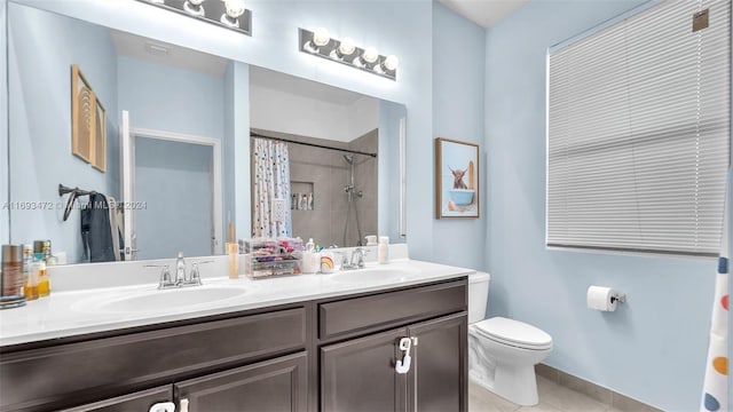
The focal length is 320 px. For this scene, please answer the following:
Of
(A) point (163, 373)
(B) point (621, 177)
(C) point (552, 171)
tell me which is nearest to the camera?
(A) point (163, 373)

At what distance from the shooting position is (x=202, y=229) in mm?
1475

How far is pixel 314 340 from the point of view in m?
1.18

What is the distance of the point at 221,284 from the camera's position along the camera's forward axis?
53.1 inches

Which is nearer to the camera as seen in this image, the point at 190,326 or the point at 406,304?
the point at 190,326

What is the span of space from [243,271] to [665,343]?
2211mm

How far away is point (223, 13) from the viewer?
1523 mm

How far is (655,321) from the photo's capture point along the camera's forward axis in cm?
173

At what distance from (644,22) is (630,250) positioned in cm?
127

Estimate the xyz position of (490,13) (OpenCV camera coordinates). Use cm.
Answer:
(96, -150, 249)

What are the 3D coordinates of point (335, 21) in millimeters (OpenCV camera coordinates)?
(-185, -1086, 1890)

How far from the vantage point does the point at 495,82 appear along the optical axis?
8.50 feet

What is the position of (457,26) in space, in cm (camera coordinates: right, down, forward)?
(71, -140, 251)

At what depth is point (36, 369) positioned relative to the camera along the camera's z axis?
2.56 feet

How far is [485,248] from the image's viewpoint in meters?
2.67

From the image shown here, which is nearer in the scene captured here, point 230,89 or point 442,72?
point 230,89

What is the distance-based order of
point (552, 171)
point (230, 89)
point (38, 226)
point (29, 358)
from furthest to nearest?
point (552, 171)
point (230, 89)
point (38, 226)
point (29, 358)

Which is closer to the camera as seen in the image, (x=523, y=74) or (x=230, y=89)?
(x=230, y=89)

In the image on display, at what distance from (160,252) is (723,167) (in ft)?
8.51

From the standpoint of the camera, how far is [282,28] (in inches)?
67.0

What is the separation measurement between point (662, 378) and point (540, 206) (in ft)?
3.72

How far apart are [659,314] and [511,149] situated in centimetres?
134

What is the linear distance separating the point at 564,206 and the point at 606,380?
3.54 ft
